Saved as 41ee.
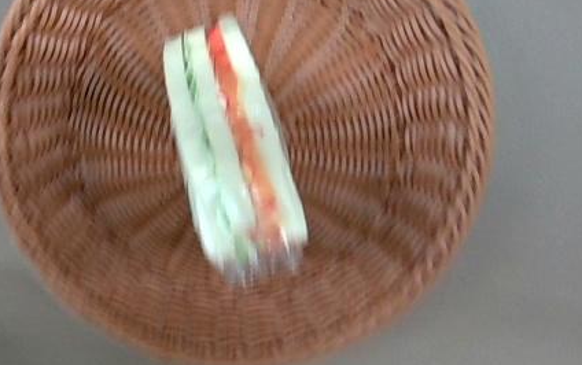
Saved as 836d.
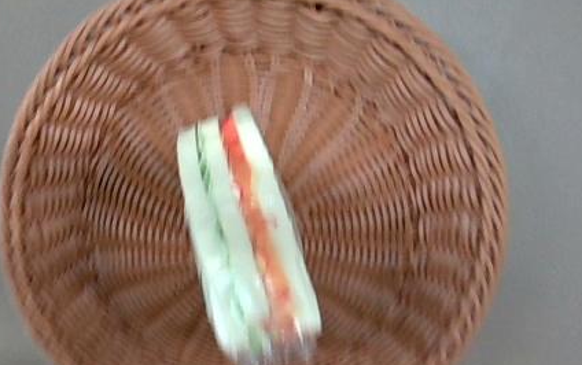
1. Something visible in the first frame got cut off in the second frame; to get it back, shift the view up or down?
Down.
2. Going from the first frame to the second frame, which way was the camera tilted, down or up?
Up.
